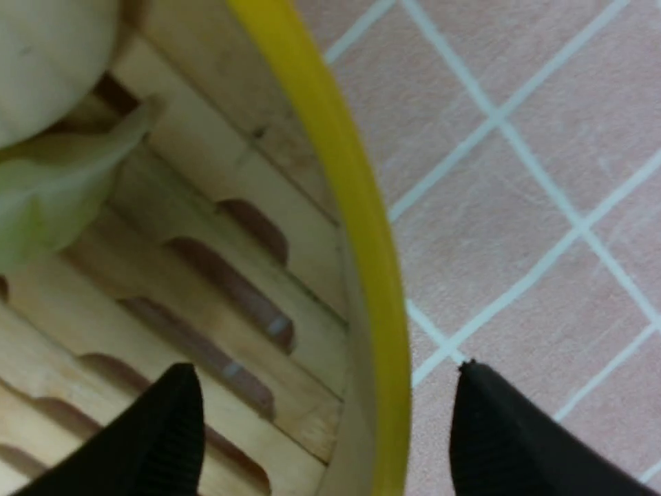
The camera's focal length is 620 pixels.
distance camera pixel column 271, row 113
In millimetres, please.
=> 117 mm.
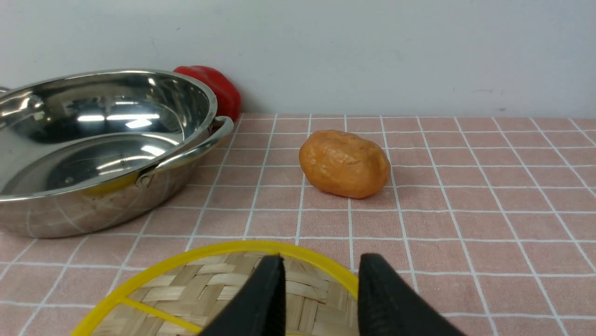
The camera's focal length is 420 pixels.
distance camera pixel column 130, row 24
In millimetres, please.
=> 554 mm.
